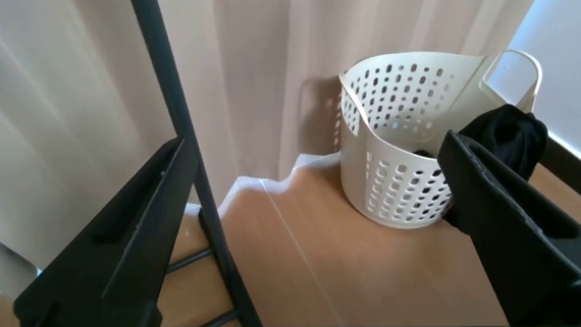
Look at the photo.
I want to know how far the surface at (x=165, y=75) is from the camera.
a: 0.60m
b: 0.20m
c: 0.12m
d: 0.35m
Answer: d: 0.35m
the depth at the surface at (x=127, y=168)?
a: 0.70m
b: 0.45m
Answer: a: 0.70m
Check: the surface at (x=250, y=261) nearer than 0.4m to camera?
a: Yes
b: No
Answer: b: No
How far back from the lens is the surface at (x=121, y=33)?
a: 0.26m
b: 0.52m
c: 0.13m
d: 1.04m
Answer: b: 0.52m
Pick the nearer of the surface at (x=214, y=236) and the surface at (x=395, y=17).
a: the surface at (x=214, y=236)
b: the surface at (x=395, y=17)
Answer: a: the surface at (x=214, y=236)
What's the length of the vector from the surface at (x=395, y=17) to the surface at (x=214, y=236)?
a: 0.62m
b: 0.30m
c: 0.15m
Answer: a: 0.62m
